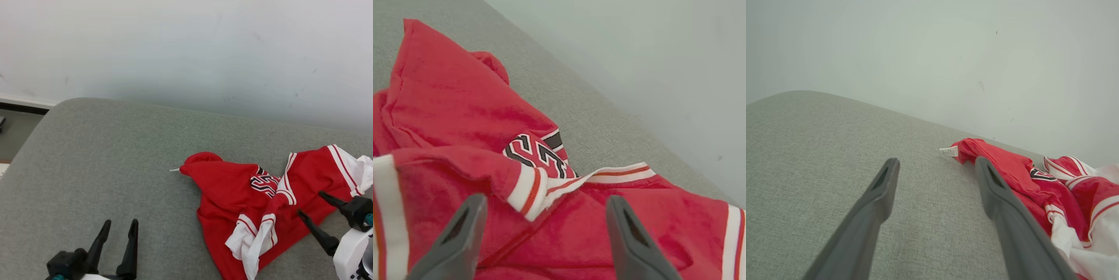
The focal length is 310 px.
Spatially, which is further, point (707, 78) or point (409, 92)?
point (707, 78)

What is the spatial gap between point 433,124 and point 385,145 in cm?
3.7

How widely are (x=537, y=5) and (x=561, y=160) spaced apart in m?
0.547

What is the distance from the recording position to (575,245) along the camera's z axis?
202 millimetres

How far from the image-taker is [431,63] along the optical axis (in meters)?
0.242

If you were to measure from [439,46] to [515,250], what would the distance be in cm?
17.1

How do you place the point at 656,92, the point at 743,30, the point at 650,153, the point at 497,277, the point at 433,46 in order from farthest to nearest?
the point at 656,92, the point at 743,30, the point at 650,153, the point at 433,46, the point at 497,277

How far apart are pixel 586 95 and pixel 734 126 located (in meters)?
0.266

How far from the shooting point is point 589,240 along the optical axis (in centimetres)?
20.5

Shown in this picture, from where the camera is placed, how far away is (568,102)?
0.345 metres

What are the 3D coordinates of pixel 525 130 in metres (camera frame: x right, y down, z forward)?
(-0.029, -0.008, 0.252)

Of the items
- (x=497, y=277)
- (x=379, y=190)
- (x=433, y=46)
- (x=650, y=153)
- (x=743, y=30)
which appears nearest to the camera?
(x=379, y=190)

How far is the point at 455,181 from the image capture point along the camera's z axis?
0.152 meters

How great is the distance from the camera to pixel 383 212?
137 mm

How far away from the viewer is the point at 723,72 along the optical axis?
467 mm

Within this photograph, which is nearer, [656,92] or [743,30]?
[743,30]

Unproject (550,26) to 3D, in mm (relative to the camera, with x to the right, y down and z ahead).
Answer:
(-21, -246, 687)

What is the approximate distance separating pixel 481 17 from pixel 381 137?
0.948 feet

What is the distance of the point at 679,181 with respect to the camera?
0.307 meters

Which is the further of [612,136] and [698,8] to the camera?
[698,8]

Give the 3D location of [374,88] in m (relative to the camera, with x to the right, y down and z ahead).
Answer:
(-0.167, -0.047, 0.272)

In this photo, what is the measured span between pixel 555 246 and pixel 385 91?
168mm

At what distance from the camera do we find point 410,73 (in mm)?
235
